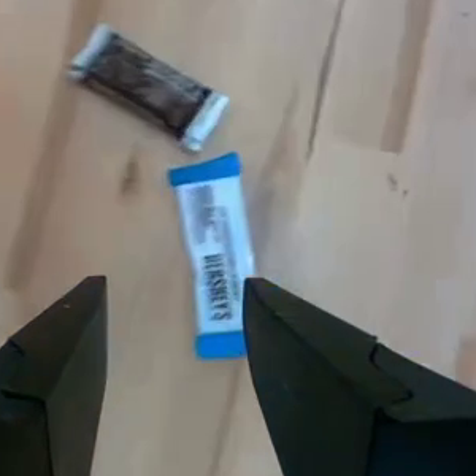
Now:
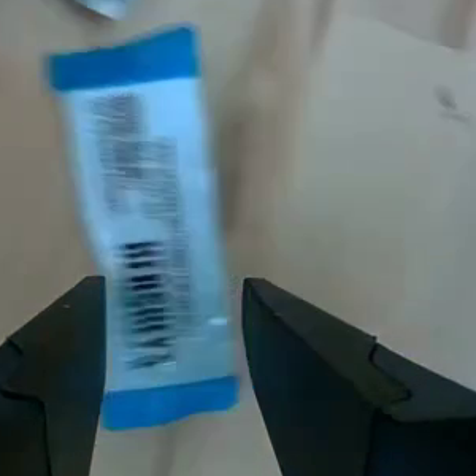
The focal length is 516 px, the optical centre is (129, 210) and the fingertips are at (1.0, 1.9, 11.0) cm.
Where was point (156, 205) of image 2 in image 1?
[219, 237]
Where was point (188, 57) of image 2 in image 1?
[235, 166]
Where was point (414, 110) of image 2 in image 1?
[373, 190]
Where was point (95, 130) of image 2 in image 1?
[190, 203]
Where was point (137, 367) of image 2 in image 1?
[214, 319]
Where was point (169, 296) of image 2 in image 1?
[228, 281]
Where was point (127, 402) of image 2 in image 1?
[213, 340]
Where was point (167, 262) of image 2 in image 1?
[225, 264]
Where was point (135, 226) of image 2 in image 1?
[210, 246]
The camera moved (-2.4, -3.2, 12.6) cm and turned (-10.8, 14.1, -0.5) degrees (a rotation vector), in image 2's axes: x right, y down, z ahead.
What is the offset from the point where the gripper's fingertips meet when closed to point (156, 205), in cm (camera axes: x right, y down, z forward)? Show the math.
Same point in image 1: (219, 237)
Lens distortion: small
With the camera's turn undone = (219, 237) rotated by (10.8, -14.1, 0.5) degrees = (91, 139)
Shift in y = 139 - 205 = -66 px
Pixels from centre = 139 - 210 = -71 px
Depth = (focal length * move down - pixels from centre * move ahead) / shift = (516 * (-3.2) - (-71) * 12.6) / (-66) = (-1651.2 - (-894.6)) / (-66) = -756.6 / (-66) = 11.5 cm
Right of the camera = (x - centre x) * depth / focal length = (156 - 129) * 11.5 / 516 = 0.6 cm
Down from the camera = (y - centre y) * depth / focal length = (205 - 210) * 11.5 / 516 = -0.1 cm
From the fingertips = (right, down, depth) - fingertips = (0.6, -0.1, 11.5) - (1.0, 1.9, 11.0) = (-0.4, -2.0, 0.5) cm
Between the fingers? maybe
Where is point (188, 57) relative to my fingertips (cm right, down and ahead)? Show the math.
Same point in image 1: (235, 166)
Lens distortion: small
With the camera's turn undone = (235, 166) rotated by (10.8, -14.1, 0.5) degrees = (108, 67)
Shift in x = 108 - 188 = -80 px
Pixels from centre = 108 - 129 = -21 px
Depth = (focal length * move right - pixels from centre * move ahead) / shift = (516 * (-2.4) - (-21) * 12.6) / (-80) = (-1238.4 - (-264.6)) / (-80) = -973.8 / (-80) = 12.2 cm
Right of the camera = (x - centre x) * depth / focal length = (188 - 129) * 12.2 / 516 = 1.4 cm
Down from the camera = (y - centre y) * depth / focal length = (57 - 210) * 12.2 / 516 = -3.6 cm
From the fingertips = (right, down, depth) - fingertips = (1.4, -3.6, 12.2) - (1.0, 1.9, 11.0) = (0.4, -5.5, 1.2) cm
Between the fingers? no
